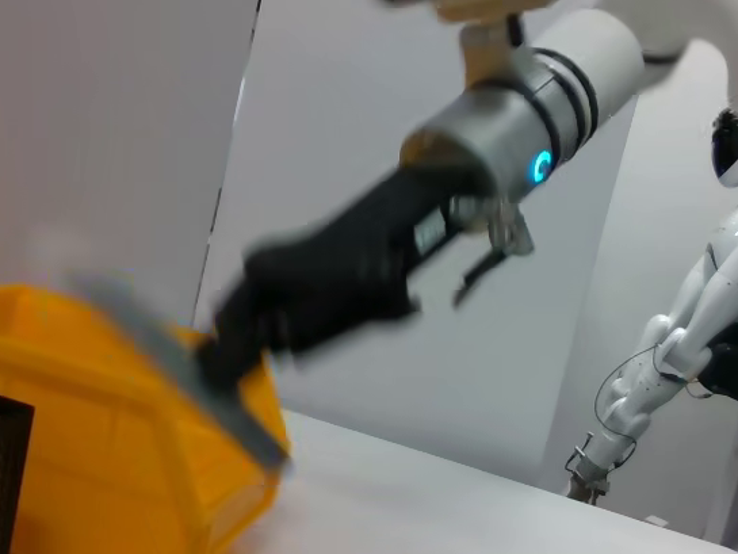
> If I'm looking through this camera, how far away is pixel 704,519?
249.0 cm from the camera.
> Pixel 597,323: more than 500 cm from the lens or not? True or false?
False
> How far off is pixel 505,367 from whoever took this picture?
Pixel 505,367 sits about 85.2 cm away.
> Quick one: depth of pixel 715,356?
Pixel 715,356 sits about 191.9 cm away.
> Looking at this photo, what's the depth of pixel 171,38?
73.2 cm.
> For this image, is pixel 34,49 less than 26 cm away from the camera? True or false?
False
